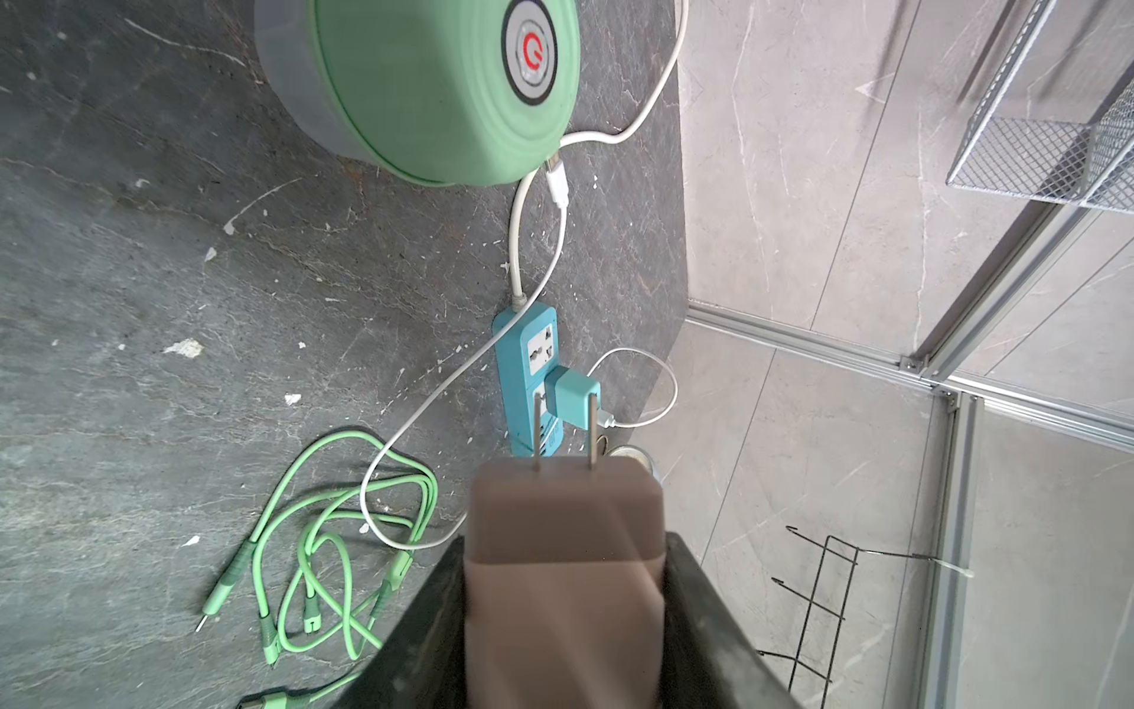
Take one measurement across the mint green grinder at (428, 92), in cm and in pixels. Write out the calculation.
Real size ≈ 12.2 cm
Opposite edges: (276, 92), (576, 92)
Size in pixels = 576 − 276 = 300 px
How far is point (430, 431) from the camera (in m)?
0.300
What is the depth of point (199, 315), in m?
0.168
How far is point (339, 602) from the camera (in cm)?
27.3
